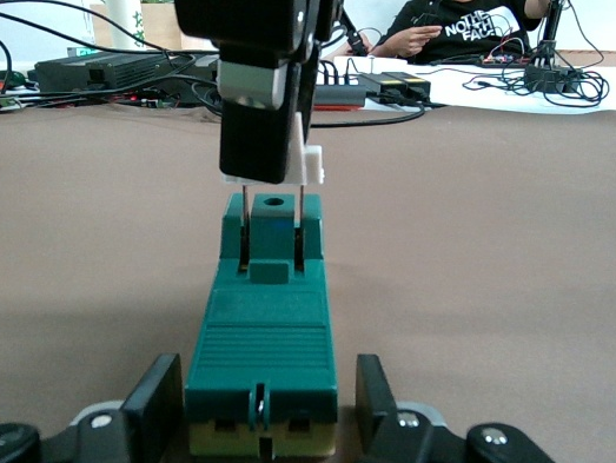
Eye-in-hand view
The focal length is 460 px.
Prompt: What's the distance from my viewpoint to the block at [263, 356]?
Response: 13.8 centimeters.

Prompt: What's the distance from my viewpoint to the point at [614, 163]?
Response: 41.4 centimeters.

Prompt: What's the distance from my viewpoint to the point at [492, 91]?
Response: 83.9 centimeters.

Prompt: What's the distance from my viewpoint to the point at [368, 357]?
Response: 15.4 centimeters.

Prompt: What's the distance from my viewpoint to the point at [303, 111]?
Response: 17.4 centimeters.

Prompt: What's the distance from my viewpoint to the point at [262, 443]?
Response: 13.9 centimeters.

